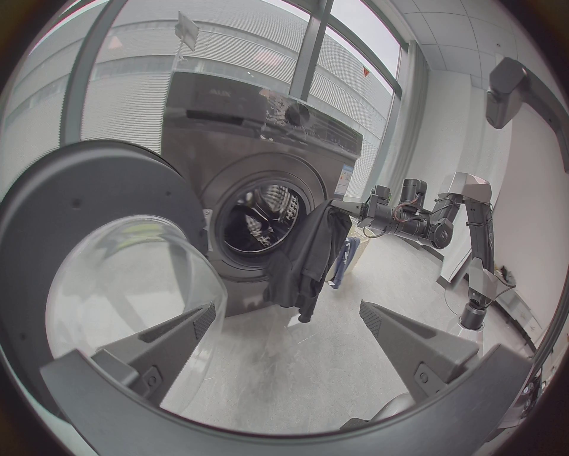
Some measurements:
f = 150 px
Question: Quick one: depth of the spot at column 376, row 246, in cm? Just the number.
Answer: 166.5

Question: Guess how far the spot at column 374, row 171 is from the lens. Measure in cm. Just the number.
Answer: 184.4

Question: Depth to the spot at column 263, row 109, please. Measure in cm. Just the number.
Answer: 28.5

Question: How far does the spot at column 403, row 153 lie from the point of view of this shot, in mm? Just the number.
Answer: 1591

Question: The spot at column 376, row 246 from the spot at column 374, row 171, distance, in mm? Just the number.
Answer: 1023

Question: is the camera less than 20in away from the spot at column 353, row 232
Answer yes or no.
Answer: no

